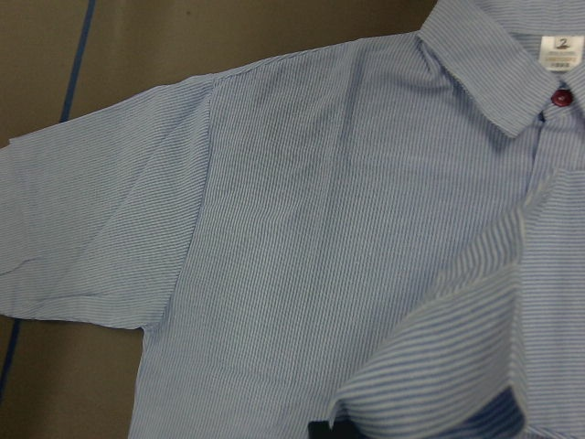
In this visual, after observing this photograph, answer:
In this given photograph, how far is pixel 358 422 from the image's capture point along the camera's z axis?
164mm

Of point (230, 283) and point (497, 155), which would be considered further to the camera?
point (230, 283)

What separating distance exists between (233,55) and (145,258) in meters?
0.194

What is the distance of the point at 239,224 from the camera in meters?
0.345

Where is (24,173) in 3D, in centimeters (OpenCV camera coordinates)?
(-27.4, -4.6, 42.9)

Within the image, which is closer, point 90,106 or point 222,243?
point 222,243

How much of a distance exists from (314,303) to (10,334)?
1.031ft

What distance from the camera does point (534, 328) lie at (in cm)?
27.0

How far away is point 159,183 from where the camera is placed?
376 millimetres

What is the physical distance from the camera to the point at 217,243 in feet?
1.147

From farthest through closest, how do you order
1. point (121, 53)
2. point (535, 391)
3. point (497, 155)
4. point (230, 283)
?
point (121, 53), point (230, 283), point (497, 155), point (535, 391)

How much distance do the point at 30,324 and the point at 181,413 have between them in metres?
0.184

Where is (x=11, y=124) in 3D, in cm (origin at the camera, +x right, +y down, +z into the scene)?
(-30.0, -9.9, 44.8)

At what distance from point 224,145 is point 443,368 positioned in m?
0.257

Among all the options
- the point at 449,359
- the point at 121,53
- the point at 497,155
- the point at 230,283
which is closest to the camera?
the point at 449,359

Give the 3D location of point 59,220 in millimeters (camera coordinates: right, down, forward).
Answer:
(-226, 3, 408)

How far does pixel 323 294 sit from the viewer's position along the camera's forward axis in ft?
1.033

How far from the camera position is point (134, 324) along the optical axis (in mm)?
365

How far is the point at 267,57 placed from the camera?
359mm

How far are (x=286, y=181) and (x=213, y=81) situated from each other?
0.116m

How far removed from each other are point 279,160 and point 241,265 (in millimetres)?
90

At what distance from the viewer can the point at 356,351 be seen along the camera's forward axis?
11.87 inches
